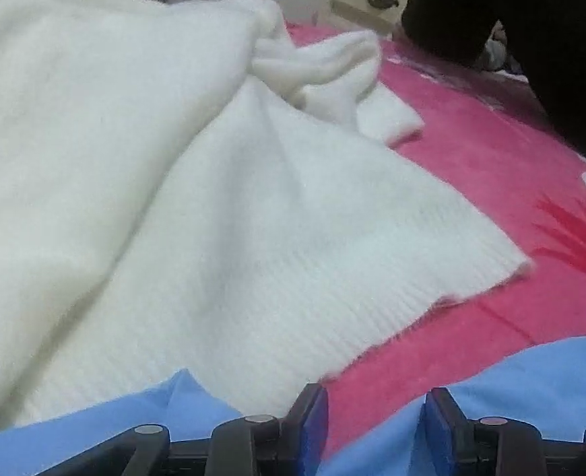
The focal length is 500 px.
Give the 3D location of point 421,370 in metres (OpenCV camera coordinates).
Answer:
(0.048, 0.050, 0.182)

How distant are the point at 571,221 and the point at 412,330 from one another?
20.2cm

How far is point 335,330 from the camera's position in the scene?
0.185 m

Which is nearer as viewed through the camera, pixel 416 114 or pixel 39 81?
pixel 39 81

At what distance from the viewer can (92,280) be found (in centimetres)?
16.0

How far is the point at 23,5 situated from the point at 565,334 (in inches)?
12.90

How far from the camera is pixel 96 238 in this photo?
170mm

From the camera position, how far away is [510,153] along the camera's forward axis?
407 millimetres

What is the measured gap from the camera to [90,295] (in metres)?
0.158

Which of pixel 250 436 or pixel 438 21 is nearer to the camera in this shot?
pixel 250 436

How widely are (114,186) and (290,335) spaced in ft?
0.289

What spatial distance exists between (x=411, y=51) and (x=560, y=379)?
55.5 centimetres

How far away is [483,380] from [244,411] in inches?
3.27

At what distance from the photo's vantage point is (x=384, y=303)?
0.201m

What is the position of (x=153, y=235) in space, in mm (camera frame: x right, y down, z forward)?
(-52, -1, 181)

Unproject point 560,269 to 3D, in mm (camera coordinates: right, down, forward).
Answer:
(155, 17, 264)

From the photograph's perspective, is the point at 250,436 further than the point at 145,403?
No

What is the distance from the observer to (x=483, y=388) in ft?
0.513

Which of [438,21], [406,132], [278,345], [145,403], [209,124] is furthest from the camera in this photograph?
[438,21]

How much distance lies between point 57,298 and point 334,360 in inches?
3.89

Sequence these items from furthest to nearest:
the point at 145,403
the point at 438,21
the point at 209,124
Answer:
the point at 438,21 → the point at 209,124 → the point at 145,403

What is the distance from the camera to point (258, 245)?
204mm

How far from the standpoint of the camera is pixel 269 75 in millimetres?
289
